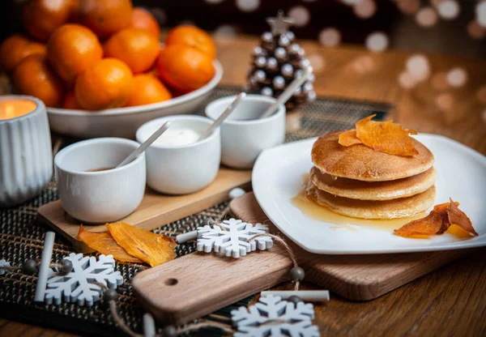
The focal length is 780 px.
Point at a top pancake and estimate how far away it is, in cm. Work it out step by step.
Position in the image: (367, 160)
Edge pixels: (312, 155), (432, 165)
Size in pixels = sqrt((432 - 312)**2 + (165 - 155)**2) = 120 px
True size ~ 10.0 cm
Distance = focal length * true size / size in pixels = 780 * 10.0 / 120 = 65.0 cm
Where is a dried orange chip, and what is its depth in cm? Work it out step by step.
Position in the image: (437, 221)
Edge pixels: (394, 231), (466, 215)
Size in pixels = sqrt((466 - 394)**2 + (231 - 215)**2) = 74 px
True size ~ 5.9 cm
Distance = focal length * true size / size in pixels = 780 * 5.9 / 74 = 62.2 cm
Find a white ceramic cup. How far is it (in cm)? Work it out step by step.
Position in the image: (100, 184)
Edge pixels: (56, 181), (145, 178)
Size in pixels = sqrt((145 - 56)**2 + (181 - 178)**2) = 89 px
True size ~ 7.5 cm
Distance = focal length * true size / size in pixels = 780 * 7.5 / 89 = 65.7 cm
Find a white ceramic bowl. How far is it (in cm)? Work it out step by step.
Position in the image: (126, 115)
Edge pixels: (53, 131), (220, 79)
Size in pixels = sqrt((220 - 53)**2 + (131 - 79)**2) = 175 px
True size ~ 17.3 cm
Distance = focal length * true size / size in pixels = 780 * 17.3 / 175 = 77.1 cm
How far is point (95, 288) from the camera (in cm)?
58.8
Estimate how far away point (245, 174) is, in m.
0.768
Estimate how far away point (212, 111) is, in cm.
78.3
